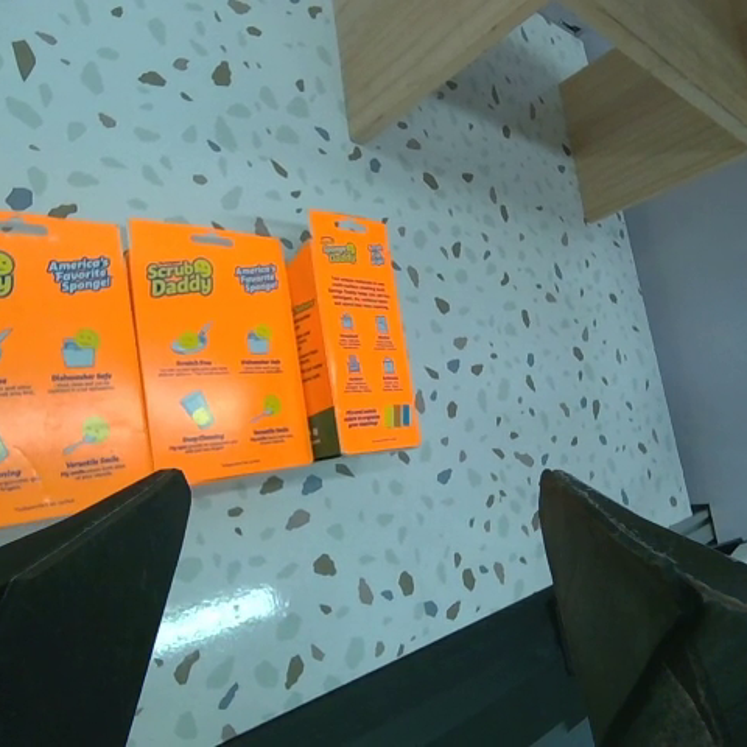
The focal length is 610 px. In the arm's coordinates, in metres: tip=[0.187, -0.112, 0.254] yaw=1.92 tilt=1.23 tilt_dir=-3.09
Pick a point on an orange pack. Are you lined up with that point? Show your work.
Orange pack: pixel (16, 364)
Where the gripper would land if lowered straight down: (84, 520)
Gap right in the picture ≈ -0.050 m
Gap up in the picture ≈ 0.068 m
Picture right, in the arm's axes = (cos(yaw), sin(yaw)) = (cos(1.92), sin(1.92)) = (-0.342, 0.940)
Picture up, in the arm's axes = (-sin(yaw), cos(yaw)) = (-0.940, -0.342)
Move = gap right * picture right + gap up * picture up = -0.050 * (-0.342, 0.940) + 0.068 * (-0.940, -0.342) = (-0.047, -0.070) m
Target = tip + move = (0.187, -0.112) + (-0.047, -0.070) = (0.140, -0.182) m
Distance to move = sqrt((-0.047)^2 + (-0.070)^2) = 0.084 m
Lined up (within 0.02 m)? 0.084 >= 0.02, so no
